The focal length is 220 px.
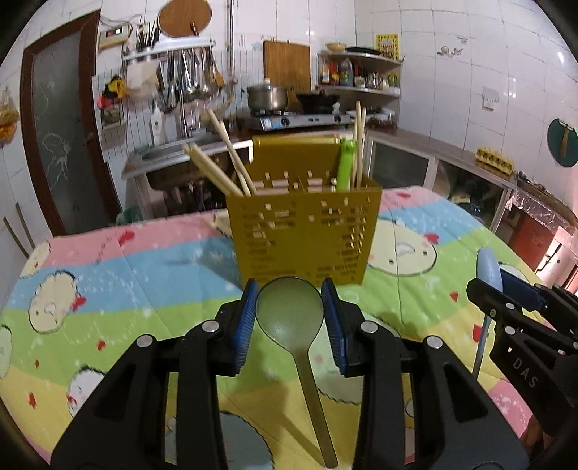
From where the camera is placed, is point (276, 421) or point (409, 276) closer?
point (276, 421)

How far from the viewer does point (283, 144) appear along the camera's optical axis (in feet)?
0.80

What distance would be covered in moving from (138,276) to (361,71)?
211.7 centimetres

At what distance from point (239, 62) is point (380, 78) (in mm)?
1150

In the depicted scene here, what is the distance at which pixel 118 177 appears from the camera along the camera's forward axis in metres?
1.13

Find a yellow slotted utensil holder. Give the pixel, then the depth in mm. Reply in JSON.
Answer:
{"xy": [307, 231], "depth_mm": 221}

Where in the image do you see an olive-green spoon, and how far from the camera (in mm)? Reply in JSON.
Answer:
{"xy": [289, 318], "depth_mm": 109}

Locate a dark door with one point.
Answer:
(61, 137)

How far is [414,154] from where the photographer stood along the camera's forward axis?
119.2cm

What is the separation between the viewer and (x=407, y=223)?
36.5 centimetres

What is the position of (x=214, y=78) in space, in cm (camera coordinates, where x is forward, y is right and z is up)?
(114.2, -47.8, 97.8)

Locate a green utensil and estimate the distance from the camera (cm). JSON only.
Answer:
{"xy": [345, 163], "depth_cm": 25.0}

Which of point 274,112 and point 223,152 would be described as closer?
point 223,152

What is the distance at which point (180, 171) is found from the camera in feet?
3.09

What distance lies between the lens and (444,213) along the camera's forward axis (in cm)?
38.6

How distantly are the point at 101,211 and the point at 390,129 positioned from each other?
2275mm

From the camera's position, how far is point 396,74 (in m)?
1.45

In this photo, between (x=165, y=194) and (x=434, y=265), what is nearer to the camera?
(x=434, y=265)

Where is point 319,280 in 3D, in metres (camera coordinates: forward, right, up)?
(0.261, 0.037, -0.059)

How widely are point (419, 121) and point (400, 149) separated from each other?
625 millimetres

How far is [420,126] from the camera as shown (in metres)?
1.54
